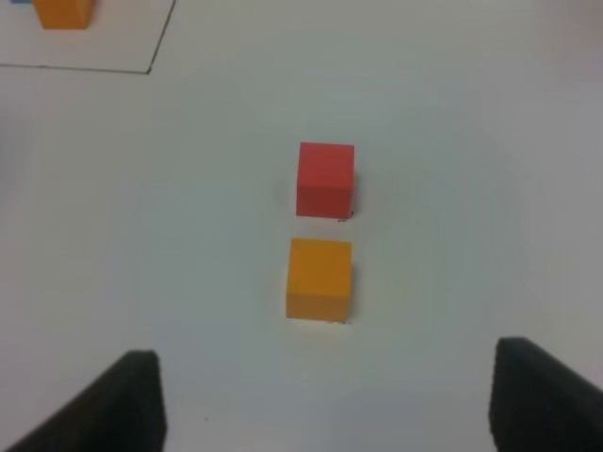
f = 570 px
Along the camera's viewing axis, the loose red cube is 411 millimeters out.
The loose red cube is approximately 40 millimeters in width.
